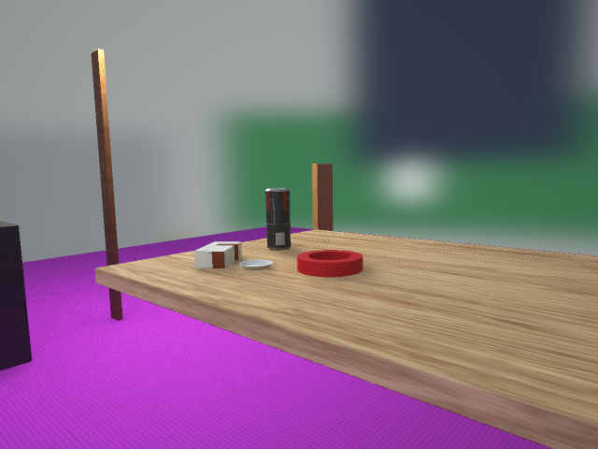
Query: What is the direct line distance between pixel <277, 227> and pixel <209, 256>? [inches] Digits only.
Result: 7.9
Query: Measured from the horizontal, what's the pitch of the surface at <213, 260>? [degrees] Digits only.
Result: 90
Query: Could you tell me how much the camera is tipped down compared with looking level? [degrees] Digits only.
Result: 7
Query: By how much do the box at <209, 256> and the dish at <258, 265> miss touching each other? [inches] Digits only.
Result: 1.0
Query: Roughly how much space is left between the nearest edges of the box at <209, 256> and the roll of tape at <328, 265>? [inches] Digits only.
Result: 5.1
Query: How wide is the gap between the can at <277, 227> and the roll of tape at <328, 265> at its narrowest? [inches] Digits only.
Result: 6.0
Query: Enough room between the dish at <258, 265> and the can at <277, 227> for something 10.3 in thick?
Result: No.
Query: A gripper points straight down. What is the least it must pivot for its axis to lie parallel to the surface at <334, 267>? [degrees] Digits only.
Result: 1
